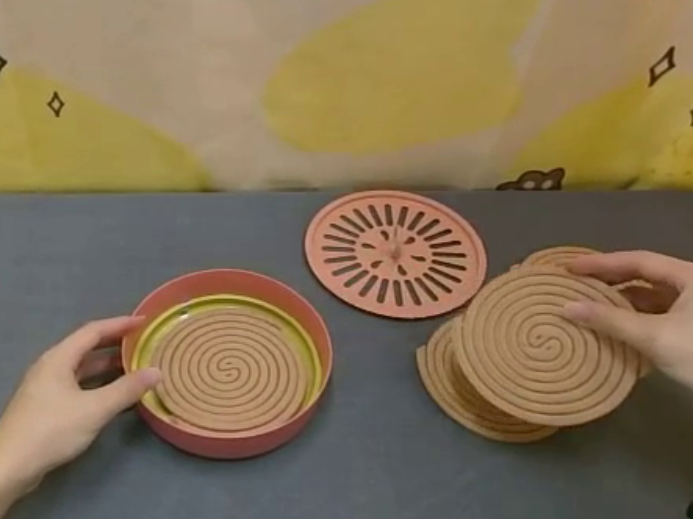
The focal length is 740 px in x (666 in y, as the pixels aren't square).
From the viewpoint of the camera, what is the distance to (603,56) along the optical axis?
0.713 meters

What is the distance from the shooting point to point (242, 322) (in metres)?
0.620

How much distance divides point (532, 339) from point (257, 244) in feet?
0.880

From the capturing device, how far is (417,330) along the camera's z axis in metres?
0.670

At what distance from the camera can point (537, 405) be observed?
0.566 metres

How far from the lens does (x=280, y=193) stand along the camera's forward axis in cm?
79.4

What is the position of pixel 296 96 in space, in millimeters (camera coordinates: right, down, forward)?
(-46, -170, 689)

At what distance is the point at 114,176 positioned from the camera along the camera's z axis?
2.364ft

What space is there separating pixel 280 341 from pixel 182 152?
0.241 metres

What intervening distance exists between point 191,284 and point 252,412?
121 mm

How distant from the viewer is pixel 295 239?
0.733 meters

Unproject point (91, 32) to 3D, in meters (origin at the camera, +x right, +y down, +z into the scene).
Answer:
(-0.217, -0.218, 0.593)

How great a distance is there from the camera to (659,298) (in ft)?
1.924

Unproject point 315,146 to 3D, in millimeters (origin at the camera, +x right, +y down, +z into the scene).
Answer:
(-30, -126, 743)

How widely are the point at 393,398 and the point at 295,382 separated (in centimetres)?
8.1

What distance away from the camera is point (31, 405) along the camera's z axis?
470mm
